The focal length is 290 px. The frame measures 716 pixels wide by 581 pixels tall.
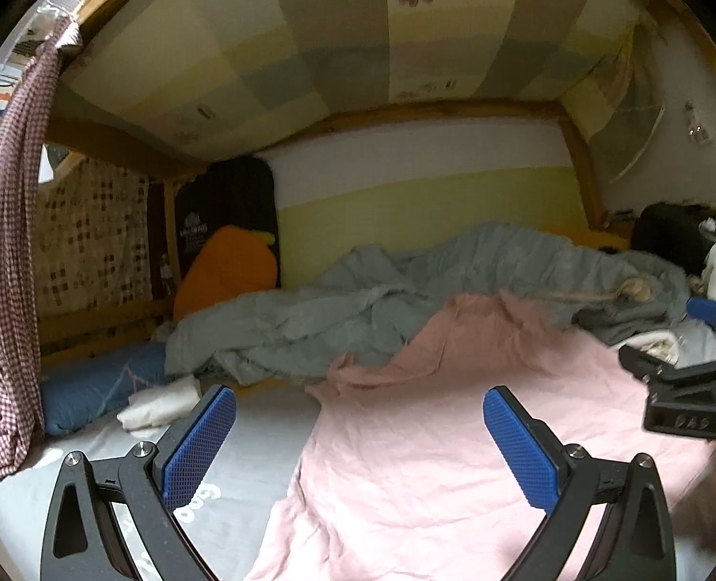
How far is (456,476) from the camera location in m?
0.226

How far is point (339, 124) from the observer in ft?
3.604

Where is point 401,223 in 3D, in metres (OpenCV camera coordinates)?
(0.174, -0.267, 1.143)

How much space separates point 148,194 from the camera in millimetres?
1043

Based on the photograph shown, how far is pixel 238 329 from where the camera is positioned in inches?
28.81

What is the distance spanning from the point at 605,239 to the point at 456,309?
82.4cm

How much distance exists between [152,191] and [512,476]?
1542mm

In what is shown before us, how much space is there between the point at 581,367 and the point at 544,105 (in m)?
1.311

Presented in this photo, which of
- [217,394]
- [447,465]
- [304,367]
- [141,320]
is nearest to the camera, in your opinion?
[217,394]

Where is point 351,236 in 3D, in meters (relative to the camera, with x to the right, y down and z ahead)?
(-0.025, -0.216, 1.164)

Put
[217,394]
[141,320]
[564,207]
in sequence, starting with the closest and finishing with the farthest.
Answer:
1. [217,394]
2. [141,320]
3. [564,207]

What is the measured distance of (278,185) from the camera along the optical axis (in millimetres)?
1181

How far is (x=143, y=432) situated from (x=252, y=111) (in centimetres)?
94.0

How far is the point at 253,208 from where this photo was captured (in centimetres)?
112.7

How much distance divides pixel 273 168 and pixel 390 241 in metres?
0.607

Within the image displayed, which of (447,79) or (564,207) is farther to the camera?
(564,207)

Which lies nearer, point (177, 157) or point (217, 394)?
point (217, 394)

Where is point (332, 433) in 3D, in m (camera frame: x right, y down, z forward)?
(-0.034, 0.192, 0.362)

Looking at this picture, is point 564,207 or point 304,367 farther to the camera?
point 564,207

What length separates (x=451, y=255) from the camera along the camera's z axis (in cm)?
94.2

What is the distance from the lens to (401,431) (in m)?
0.340

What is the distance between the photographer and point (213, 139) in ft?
2.919

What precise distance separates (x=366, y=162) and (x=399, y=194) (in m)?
0.198
